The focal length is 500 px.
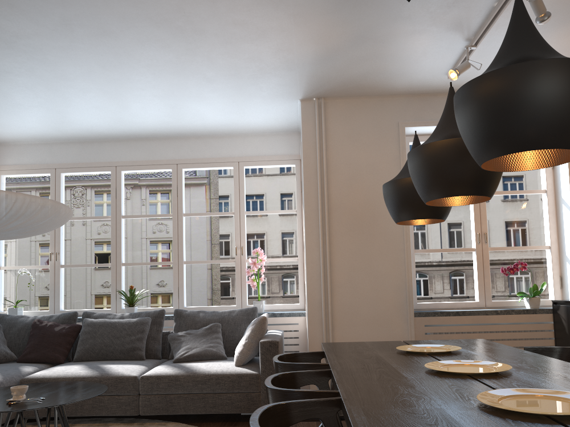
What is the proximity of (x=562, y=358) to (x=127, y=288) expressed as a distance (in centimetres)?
6158

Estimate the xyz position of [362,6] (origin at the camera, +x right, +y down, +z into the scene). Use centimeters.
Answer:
(48, -128, 324)

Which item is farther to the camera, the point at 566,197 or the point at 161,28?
the point at 566,197

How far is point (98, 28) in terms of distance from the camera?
340 centimetres

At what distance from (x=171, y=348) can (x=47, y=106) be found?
2.51m

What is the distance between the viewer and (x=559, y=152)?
1627 mm

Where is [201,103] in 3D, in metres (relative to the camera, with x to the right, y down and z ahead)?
(-0.77, -1.02, 4.76)

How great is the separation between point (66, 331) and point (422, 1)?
404 centimetres

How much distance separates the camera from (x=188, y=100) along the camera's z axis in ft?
15.3

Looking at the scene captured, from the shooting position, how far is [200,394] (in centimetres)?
383

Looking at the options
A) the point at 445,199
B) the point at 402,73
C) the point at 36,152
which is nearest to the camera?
the point at 445,199

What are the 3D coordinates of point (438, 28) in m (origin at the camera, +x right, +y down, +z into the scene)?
(1.04, -1.25, 3.54)

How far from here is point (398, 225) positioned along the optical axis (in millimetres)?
4541

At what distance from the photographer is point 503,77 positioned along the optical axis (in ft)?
4.63

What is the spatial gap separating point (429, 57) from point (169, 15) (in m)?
1.97

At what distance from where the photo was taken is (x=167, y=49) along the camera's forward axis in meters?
3.71

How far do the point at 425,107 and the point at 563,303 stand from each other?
208 cm

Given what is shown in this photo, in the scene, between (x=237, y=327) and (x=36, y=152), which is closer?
(x=237, y=327)

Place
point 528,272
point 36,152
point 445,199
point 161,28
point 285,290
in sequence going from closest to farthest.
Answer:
point 445,199 → point 161,28 → point 36,152 → point 528,272 → point 285,290

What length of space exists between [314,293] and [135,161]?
2.62 metres

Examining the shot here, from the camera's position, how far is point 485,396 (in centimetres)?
156

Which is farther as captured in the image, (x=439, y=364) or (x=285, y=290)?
(x=285, y=290)

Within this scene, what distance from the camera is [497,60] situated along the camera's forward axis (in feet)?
5.05
